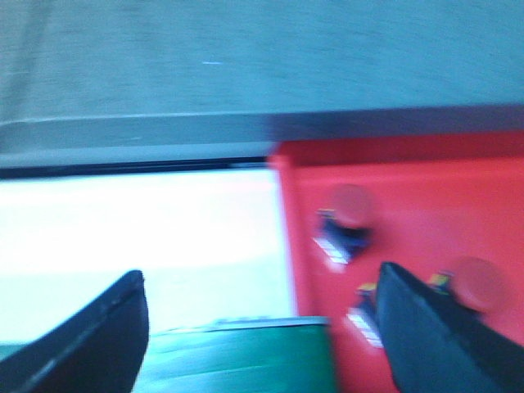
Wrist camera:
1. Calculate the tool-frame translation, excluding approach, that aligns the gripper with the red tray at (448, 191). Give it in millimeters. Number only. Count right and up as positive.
[+186, -74]
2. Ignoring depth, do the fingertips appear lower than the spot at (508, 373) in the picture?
No.
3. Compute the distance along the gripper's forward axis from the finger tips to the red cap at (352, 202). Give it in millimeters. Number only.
190
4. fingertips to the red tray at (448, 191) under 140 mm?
No.
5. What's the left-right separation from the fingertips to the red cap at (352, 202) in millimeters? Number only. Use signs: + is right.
+71
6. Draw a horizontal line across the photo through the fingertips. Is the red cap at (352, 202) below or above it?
Above.
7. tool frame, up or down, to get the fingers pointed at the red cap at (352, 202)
down
